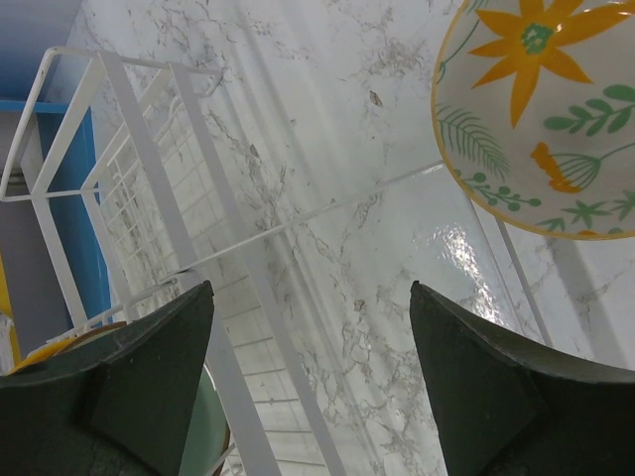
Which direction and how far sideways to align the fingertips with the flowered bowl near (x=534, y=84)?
right: 4.3 inches

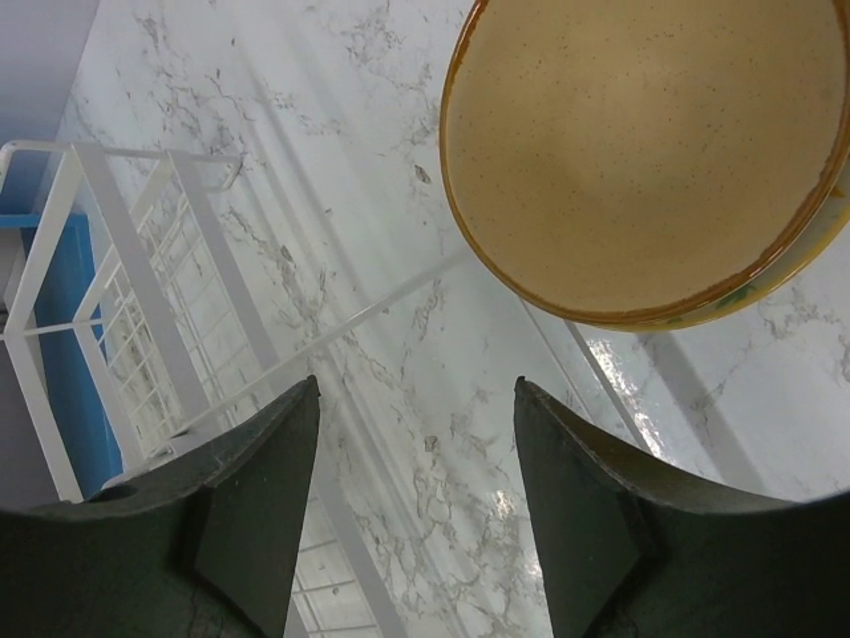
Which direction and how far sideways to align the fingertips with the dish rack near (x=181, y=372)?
left: 4.7 inches

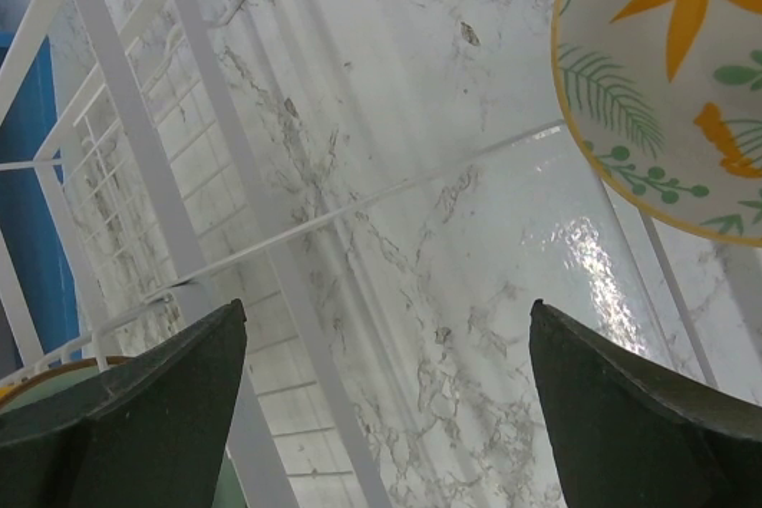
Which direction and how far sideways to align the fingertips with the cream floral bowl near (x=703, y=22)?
right: 4.2 inches

